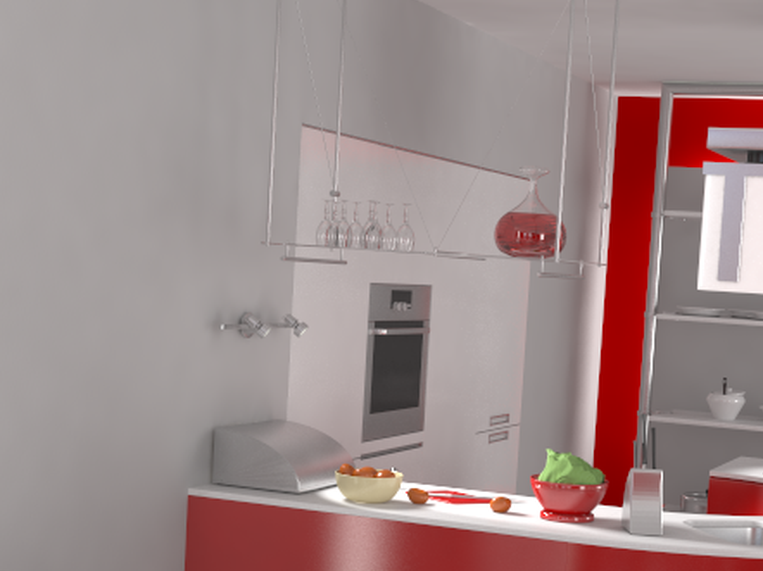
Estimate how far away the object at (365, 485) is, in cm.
457.4
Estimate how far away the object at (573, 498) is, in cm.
446.7
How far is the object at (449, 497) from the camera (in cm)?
473.7
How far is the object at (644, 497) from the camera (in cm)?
432.1
